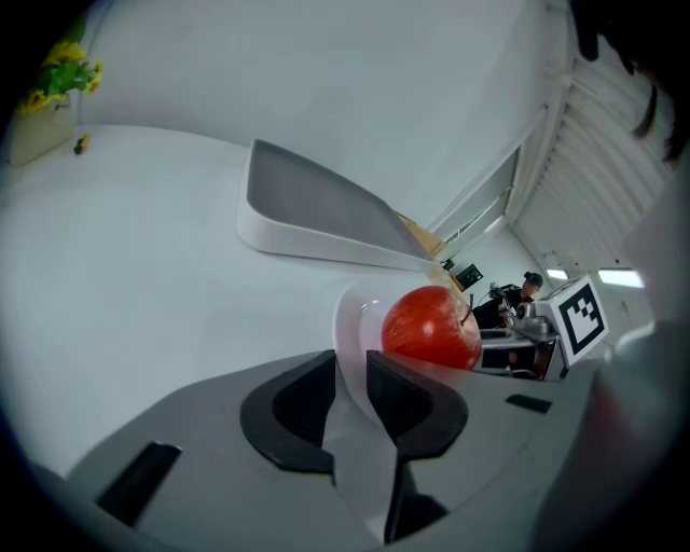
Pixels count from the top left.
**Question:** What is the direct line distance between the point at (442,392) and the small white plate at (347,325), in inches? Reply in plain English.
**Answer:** The straight-line distance between the point at (442,392) and the small white plate at (347,325) is 3.4 inches.

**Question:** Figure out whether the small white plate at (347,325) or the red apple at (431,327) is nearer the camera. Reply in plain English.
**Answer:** Of the red apple at (431,327) and the small white plate at (347,325), the shallower in depth is the red apple.

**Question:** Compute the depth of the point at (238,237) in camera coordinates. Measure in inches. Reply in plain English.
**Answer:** The picture puts the point at (238,237) at a depth of 4.8 inches.

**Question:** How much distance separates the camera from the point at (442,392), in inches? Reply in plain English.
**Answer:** The range from the camera to the point at (442,392) is 1.9 inches.

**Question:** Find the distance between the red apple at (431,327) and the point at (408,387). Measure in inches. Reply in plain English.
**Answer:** A string stretched from the red apple at (431,327) to the point at (408,387) would measure 1.6 inches.

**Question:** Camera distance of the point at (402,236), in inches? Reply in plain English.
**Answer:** The estimated depth of the point at (402,236) from the camera is 15.8 inches.

